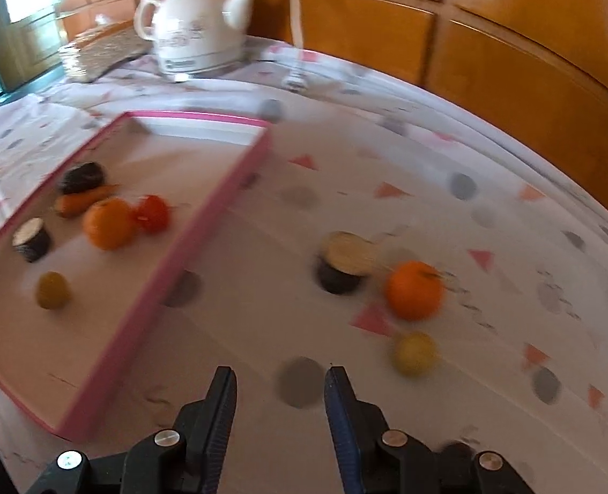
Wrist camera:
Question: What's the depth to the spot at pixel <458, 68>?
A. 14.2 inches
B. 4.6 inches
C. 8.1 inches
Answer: A

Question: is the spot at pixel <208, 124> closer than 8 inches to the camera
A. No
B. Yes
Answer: A

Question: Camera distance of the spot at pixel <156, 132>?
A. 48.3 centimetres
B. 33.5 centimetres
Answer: B

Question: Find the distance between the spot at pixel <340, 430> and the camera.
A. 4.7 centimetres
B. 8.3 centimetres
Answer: B

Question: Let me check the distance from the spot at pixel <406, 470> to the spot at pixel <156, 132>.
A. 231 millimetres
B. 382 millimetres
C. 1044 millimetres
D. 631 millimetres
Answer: B

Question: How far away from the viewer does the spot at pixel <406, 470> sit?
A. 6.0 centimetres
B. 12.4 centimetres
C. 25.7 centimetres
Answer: A

